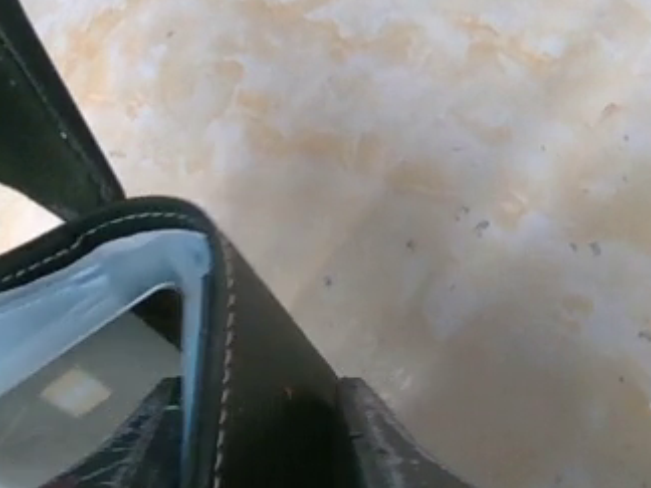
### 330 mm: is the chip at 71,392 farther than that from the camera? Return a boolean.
False

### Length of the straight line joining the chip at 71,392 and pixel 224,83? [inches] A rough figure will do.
6

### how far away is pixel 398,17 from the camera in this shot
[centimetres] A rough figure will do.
24

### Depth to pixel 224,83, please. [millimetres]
276

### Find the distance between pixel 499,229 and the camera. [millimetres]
207

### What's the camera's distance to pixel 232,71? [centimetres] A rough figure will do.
28

